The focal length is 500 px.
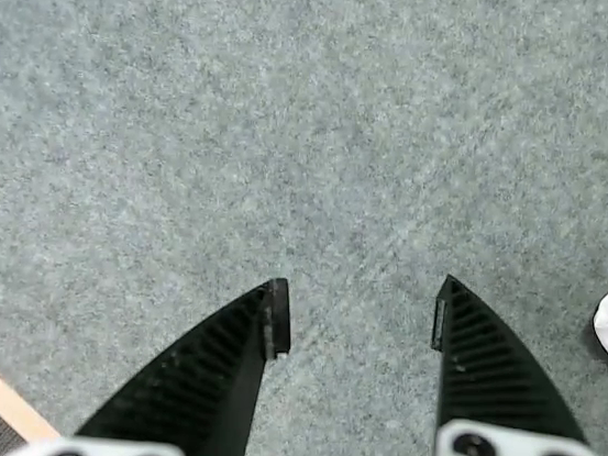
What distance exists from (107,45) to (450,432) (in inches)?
10.26

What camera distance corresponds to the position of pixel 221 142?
26.5cm

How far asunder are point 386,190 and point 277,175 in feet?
0.190

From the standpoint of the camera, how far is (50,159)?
27.0 cm

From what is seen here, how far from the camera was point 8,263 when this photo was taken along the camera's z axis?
274 mm

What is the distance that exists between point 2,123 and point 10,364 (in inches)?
5.14

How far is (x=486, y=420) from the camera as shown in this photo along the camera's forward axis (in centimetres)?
8.3

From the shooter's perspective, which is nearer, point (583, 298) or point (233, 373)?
point (233, 373)

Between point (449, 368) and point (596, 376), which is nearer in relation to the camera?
point (449, 368)

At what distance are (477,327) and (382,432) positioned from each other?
0.596 feet

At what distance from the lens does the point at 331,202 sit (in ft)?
0.865

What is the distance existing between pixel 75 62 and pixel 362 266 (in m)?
0.187

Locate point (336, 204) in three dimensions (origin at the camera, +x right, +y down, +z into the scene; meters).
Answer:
(0.017, -0.012, 0.264)

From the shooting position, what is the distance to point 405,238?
262 mm

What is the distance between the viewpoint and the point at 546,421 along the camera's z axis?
0.082 meters

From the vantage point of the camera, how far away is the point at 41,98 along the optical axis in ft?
0.881

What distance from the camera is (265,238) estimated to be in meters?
0.267

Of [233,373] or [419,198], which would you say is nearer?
[233,373]

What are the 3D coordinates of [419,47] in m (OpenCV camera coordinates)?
(0.060, -0.094, 0.257)

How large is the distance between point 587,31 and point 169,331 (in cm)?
26.8

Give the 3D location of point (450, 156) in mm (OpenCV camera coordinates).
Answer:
(76, -37, 259)
